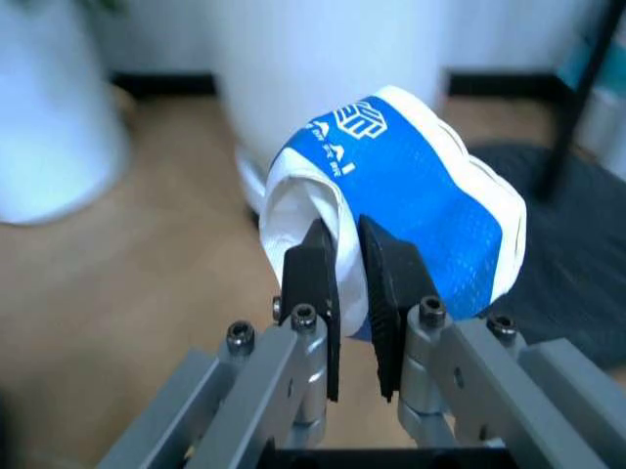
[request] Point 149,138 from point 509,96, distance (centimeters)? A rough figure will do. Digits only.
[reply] 105
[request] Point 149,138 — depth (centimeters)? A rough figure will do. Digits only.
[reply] 95
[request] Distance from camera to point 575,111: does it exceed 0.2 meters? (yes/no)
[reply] Yes
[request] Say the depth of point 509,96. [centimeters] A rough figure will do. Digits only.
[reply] 87
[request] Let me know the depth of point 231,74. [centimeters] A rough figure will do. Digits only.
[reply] 48
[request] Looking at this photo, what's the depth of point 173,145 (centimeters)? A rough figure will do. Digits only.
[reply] 92
